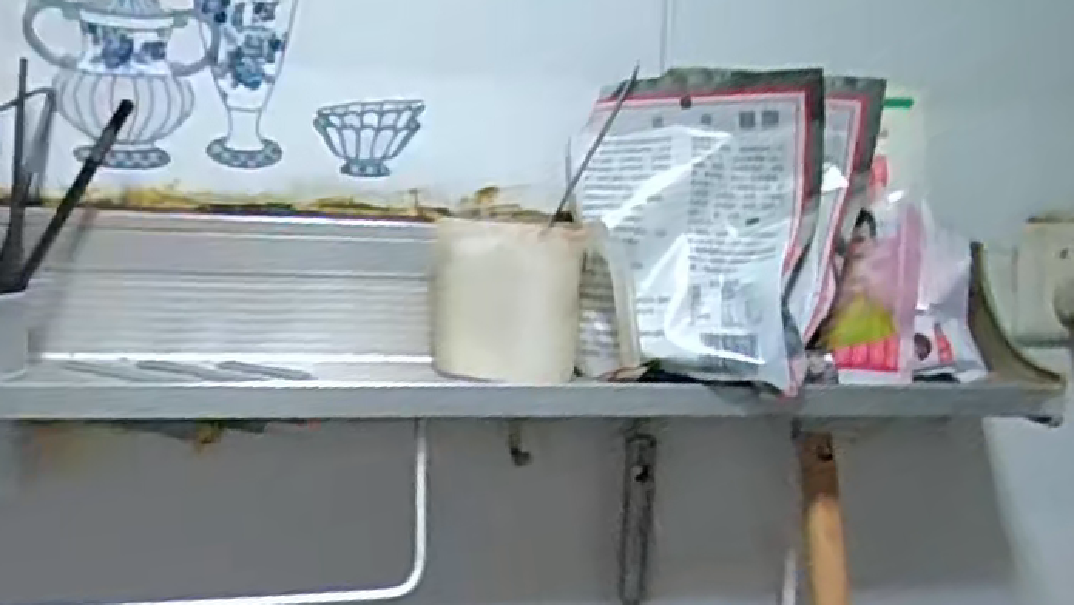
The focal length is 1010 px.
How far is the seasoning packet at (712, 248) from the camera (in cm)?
59.3
